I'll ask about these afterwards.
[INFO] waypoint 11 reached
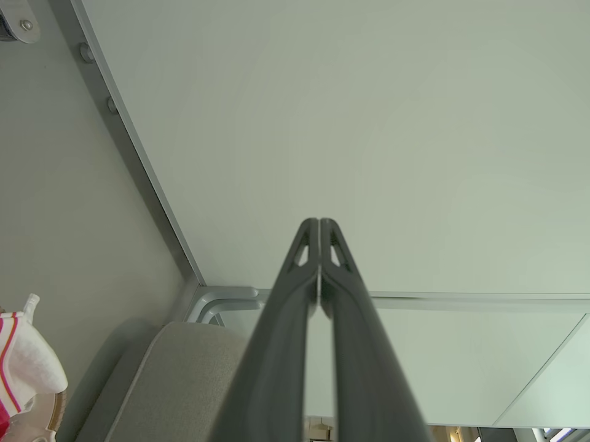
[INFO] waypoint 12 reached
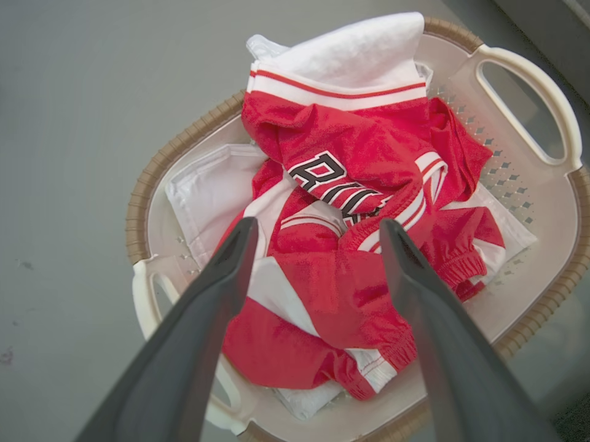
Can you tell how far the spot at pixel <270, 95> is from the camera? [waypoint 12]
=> ~7.6 inches
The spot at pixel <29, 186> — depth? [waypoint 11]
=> ~19.5 inches
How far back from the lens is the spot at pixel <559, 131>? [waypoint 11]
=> ~19.5 inches
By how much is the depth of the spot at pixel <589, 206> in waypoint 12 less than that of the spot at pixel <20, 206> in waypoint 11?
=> 11.3 inches
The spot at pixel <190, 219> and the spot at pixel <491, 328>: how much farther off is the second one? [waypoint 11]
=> ~5.1 inches
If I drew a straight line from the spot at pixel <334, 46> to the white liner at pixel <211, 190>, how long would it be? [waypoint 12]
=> ~5.5 inches
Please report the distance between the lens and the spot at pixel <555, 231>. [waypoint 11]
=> ~25.2 inches
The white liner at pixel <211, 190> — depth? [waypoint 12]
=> ~9.2 inches
